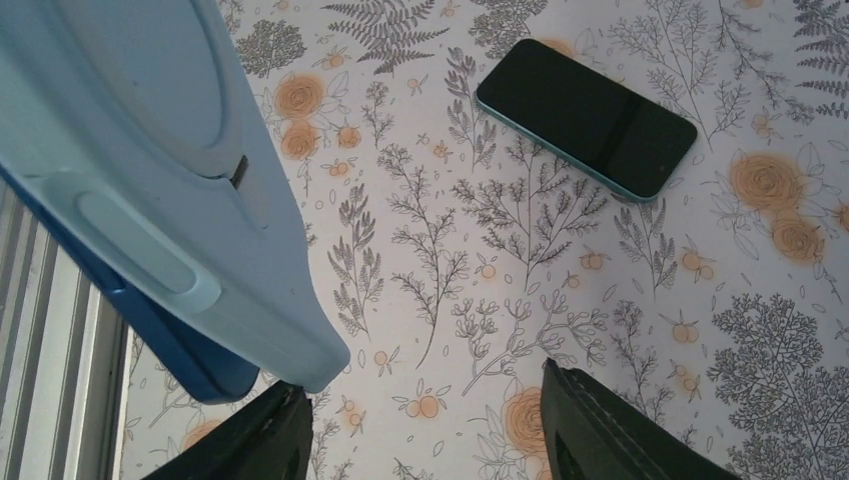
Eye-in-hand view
Estimate the physical length of the phone from the picture.
144 mm
How far is the phone from me, looking through this camera?
297 mm
